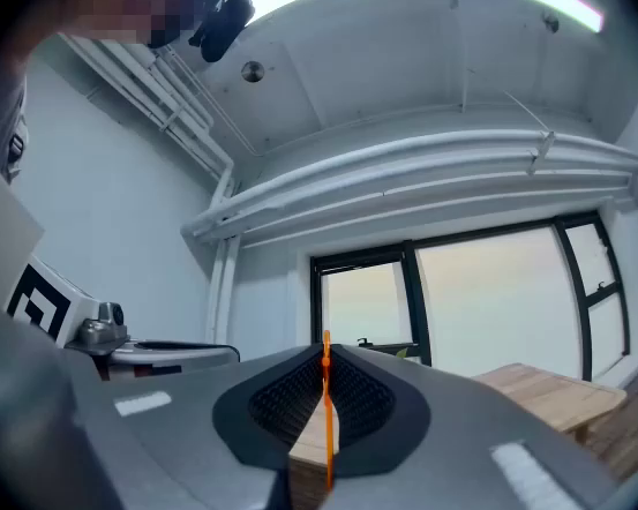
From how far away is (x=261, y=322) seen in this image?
1.365m

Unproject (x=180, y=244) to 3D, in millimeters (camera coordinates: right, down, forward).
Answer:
(-1362, -118, 1491)

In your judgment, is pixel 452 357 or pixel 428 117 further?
pixel 428 117

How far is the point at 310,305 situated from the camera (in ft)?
4.894

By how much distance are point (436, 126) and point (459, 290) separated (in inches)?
59.60

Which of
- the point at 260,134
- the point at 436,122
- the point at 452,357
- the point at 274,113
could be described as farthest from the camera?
the point at 260,134

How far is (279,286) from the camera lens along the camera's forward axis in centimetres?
141.2

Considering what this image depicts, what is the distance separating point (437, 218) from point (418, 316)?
727 millimetres

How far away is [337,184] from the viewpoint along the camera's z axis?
43.48 inches

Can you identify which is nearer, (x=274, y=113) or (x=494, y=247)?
(x=494, y=247)

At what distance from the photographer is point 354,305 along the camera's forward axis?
141.5cm

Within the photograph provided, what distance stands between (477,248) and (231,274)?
2.132 m

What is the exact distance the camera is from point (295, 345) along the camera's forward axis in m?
1.164

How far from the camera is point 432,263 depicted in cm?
126.6

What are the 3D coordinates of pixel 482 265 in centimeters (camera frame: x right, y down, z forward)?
(131.8, 7.6, 106.8)

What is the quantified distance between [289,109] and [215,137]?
98.8 cm

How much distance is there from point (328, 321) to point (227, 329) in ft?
3.158

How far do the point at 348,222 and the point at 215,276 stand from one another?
4.206ft

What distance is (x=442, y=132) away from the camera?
118.9 centimetres

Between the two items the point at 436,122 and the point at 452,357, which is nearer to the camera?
the point at 452,357

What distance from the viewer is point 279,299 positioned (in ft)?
4.491

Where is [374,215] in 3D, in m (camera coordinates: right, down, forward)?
(0.425, -0.312, 1.293)

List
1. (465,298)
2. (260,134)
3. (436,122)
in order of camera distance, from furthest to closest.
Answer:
(260,134) → (436,122) → (465,298)
